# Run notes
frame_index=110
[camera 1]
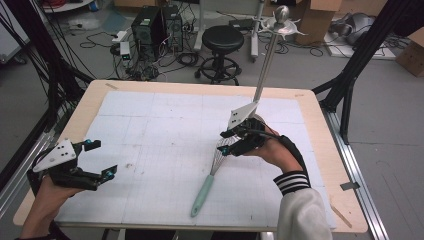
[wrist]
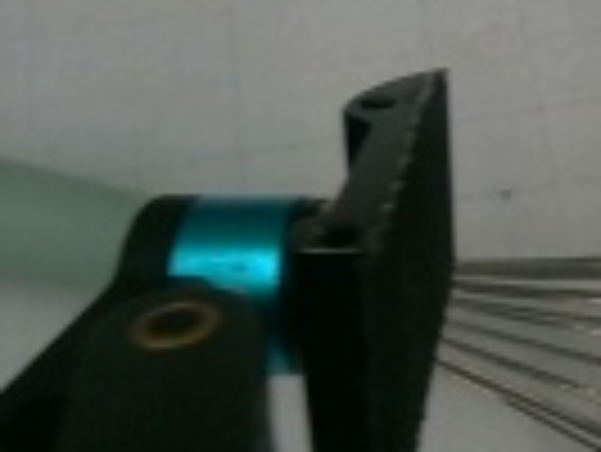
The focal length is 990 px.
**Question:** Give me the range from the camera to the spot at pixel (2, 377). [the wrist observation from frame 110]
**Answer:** approximately 9.1 in

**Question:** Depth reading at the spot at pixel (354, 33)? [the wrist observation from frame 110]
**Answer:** approximately 9.5 in

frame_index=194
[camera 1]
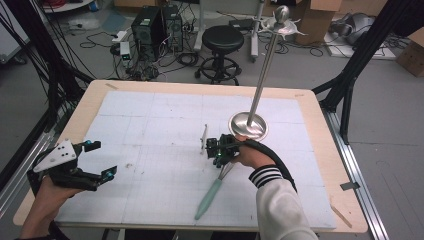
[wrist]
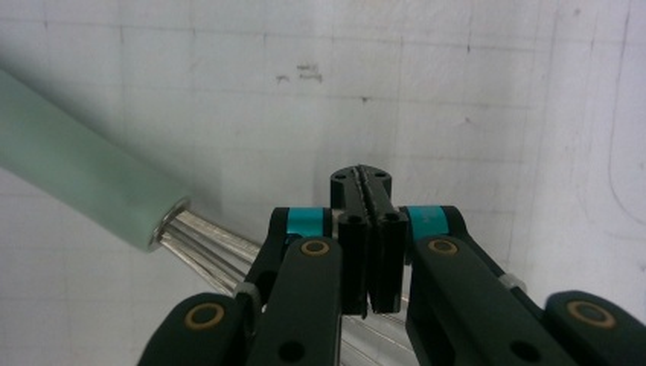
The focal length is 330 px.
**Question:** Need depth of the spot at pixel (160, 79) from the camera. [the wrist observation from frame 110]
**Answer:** approximately 9.7 in

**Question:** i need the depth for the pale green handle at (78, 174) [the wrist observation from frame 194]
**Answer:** approximately 4.3 in

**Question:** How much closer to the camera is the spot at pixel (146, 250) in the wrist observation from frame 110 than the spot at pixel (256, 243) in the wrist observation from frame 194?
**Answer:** 1.0 in

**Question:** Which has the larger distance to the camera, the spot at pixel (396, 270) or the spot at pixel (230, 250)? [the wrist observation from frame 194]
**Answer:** the spot at pixel (230, 250)

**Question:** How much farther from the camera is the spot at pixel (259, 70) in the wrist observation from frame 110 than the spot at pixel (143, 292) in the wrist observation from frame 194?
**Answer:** 4.9 in

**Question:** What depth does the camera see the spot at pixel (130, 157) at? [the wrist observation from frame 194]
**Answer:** approximately 4.4 in

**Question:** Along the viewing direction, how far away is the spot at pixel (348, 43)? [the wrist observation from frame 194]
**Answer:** approximately 4.3 in

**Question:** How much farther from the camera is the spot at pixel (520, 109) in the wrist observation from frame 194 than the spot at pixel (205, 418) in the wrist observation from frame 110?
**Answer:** 2.0 in

